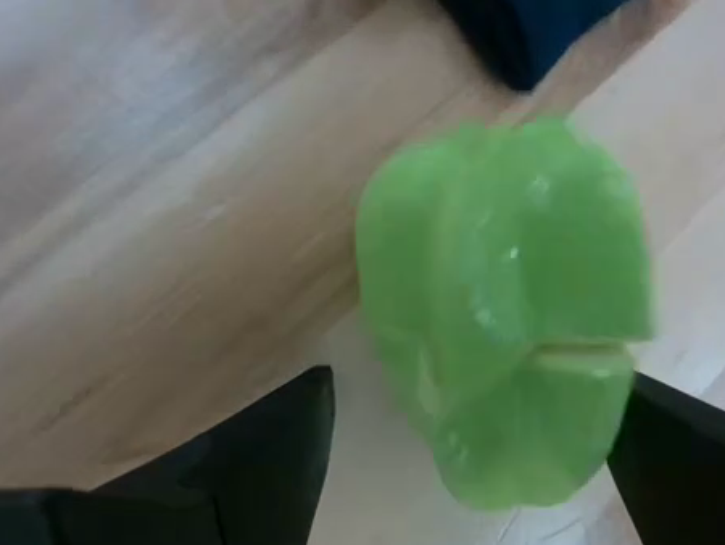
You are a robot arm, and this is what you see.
Q: Range to the translucent light-green pepper seen at <513, 307>? Spell it out.
A: nine centimetres
Q: Going by the picture from the wrist, should the gripper shift up or shift down to point at the translucent light-green pepper seen at <513, 307>?
A: up
